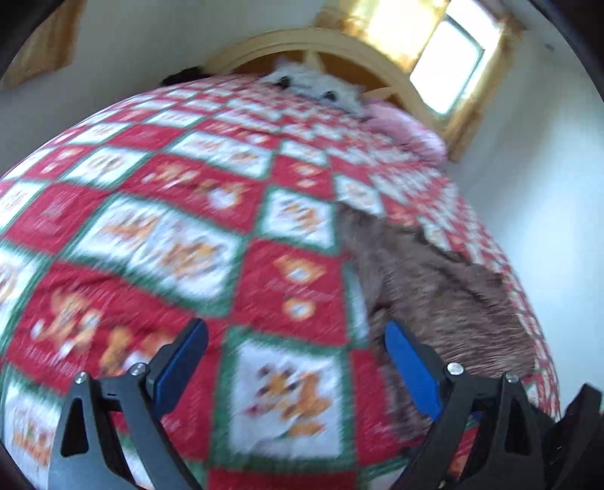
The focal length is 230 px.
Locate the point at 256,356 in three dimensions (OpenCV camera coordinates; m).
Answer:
(-0.024, 0.062, 0.134)

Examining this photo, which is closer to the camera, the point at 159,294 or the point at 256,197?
the point at 159,294

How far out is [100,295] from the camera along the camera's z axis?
109 millimetres

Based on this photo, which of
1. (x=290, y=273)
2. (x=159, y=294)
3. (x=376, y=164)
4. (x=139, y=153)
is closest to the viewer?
(x=159, y=294)

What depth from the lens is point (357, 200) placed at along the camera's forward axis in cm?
32.3

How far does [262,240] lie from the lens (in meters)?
0.208

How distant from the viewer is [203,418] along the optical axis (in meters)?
0.095

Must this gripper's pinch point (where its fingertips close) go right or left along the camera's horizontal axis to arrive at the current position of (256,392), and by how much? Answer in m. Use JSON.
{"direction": "left", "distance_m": 0.023}

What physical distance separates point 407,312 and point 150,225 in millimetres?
236

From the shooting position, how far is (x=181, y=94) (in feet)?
1.496

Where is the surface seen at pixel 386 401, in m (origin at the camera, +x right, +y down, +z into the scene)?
(0.069, 0.110, 0.139)

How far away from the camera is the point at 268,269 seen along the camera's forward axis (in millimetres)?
188

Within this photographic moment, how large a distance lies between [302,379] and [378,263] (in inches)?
5.10

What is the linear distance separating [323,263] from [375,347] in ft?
0.300

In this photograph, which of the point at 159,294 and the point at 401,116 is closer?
the point at 159,294

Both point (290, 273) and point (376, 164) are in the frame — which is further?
point (376, 164)

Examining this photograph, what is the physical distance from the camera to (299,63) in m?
1.092

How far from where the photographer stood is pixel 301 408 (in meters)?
0.120

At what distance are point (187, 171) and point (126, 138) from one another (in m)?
0.136

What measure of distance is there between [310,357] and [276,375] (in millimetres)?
29

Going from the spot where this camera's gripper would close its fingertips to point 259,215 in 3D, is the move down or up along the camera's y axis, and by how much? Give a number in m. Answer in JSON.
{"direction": "up", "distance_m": 0.077}

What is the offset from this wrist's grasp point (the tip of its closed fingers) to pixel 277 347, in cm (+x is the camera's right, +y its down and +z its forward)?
(-1.2, 2.5, 1.3)

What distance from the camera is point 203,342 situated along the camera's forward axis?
0.341 ft

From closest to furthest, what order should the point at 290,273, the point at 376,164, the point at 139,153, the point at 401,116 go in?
the point at 290,273 → the point at 139,153 → the point at 376,164 → the point at 401,116

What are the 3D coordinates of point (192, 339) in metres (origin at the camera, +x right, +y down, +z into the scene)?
(-0.047, 0.038, 0.093)

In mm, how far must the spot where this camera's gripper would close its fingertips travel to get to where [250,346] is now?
36

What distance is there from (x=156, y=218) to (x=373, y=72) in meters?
1.662
